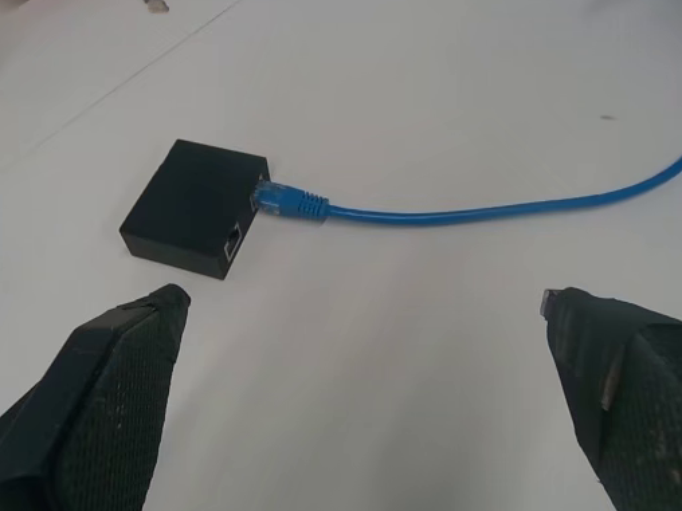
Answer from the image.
Compare the depth of point column 289, row 437 and point column 654, row 11. Which is farther? point column 654, row 11
So how much further back is point column 343, row 199 than point column 384, row 409, then (cm)? about 5.1cm
Could you estimate how far point column 125, row 40 is from the camera (cm)? about 28.4cm
Less than 60cm from the camera: is that where point column 164, row 98 is? yes
what's the real distance point column 384, row 409 to point column 232, row 39
Give it in cm. about 21.7cm
In three-dimensional space, how far apart are point column 654, row 11 and point column 289, row 437 (cm)? about 30.8cm
how far away is point column 232, row 39 from the camera in this shot
Give it in cm. about 28.7cm
